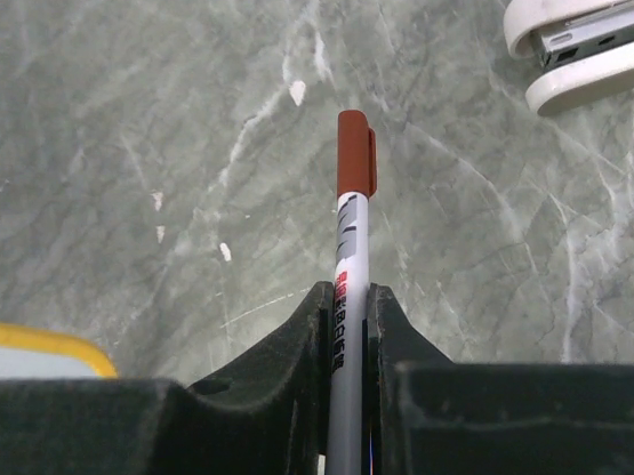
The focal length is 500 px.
What's the distance from my viewpoint to pixel (x=356, y=8)?

Somewhere near 21 centimetres.

Need depth of pixel (x=570, y=191) from the camera.

18 centimetres or so.

Which one is closer to the lens, pixel (x=444, y=63) or pixel (x=70, y=103), in this image?

Pixel (x=444, y=63) sits closer.

Need depth of pixel (x=406, y=167) from the camera.

20 centimetres from the camera.

From the camera, how far is pixel (x=615, y=217)?

The camera is 18 centimetres from pixel (x=615, y=217).

Please report the distance between the lens and pixel (x=580, y=29).

Roughly 17 centimetres from the viewpoint.

